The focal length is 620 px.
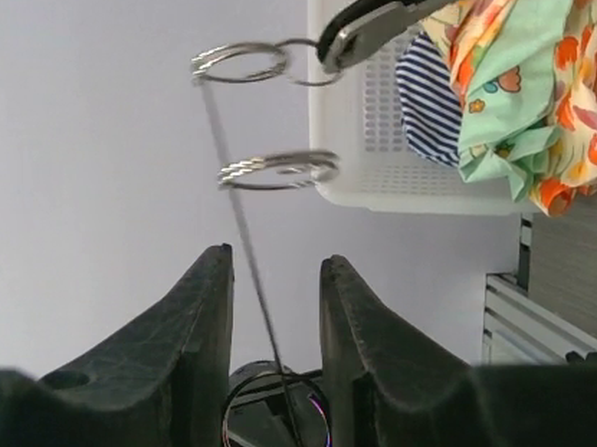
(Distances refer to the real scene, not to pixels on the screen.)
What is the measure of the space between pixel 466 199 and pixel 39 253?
0.47m

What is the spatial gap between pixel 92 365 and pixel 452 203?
579mm

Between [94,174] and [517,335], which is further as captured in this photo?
[517,335]

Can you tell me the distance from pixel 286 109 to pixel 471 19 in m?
0.22

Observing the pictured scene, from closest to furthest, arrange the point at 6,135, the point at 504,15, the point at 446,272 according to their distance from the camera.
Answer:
1. the point at 504,15
2. the point at 6,135
3. the point at 446,272

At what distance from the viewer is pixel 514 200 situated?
0.59 m

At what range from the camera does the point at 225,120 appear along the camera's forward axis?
0.70 metres

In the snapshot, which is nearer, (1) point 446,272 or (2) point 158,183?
(2) point 158,183

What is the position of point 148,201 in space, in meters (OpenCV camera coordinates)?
(-0.170, -0.025, 0.708)

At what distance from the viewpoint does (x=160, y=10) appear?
662mm

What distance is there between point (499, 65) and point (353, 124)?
0.17 metres

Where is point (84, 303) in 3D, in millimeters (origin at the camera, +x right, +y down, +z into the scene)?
(-248, 93, 722)

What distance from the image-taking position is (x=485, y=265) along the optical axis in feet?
2.63

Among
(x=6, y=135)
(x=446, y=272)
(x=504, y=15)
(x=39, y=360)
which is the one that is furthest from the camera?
(x=446, y=272)

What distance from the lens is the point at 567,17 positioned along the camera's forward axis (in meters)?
0.53

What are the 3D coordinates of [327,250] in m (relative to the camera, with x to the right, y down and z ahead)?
(0.035, 0.032, 0.758)

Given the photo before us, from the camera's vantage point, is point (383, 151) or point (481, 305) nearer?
point (383, 151)

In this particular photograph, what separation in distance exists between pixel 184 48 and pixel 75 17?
11.9cm

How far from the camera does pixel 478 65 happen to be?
60.5 centimetres

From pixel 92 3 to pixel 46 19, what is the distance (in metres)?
0.05

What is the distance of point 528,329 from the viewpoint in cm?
71.3

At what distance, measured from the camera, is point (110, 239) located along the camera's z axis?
71.1 centimetres

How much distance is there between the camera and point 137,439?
5.3cm
